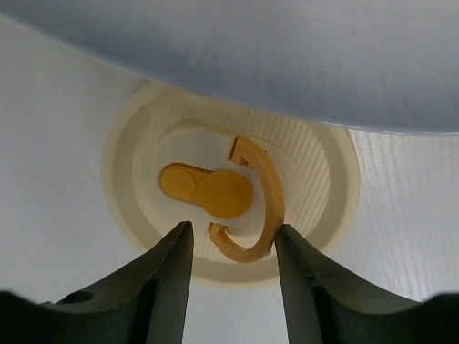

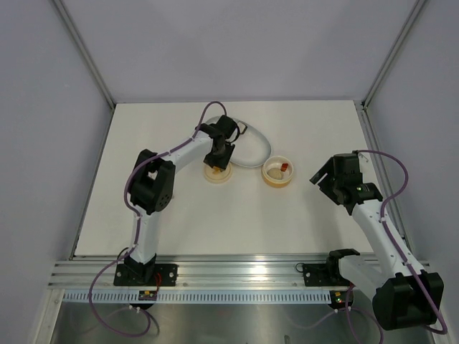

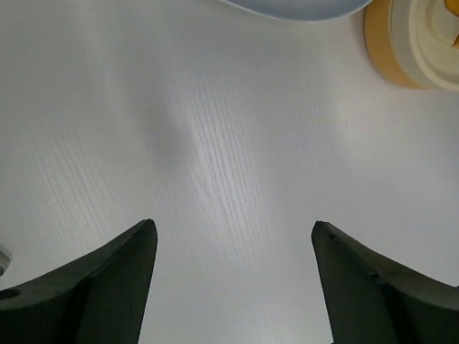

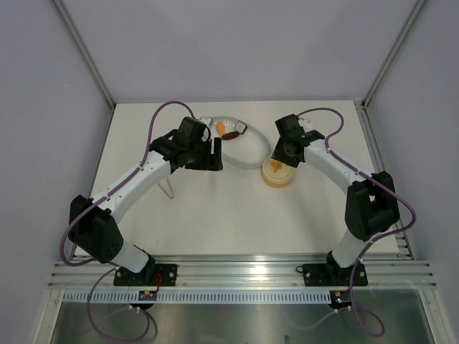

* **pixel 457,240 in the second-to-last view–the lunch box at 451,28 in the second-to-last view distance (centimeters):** 25
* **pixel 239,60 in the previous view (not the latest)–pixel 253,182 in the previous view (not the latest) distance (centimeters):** 10
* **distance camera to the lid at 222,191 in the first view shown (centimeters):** 16
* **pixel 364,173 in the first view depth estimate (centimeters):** 16
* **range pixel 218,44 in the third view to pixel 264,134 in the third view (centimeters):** 8
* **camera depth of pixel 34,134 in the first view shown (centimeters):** 17
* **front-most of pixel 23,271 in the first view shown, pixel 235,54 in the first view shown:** pixel 235,54 in the first view shown
